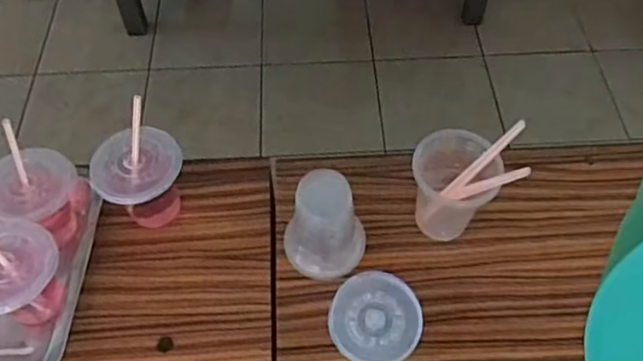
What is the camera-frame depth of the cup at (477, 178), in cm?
67.0
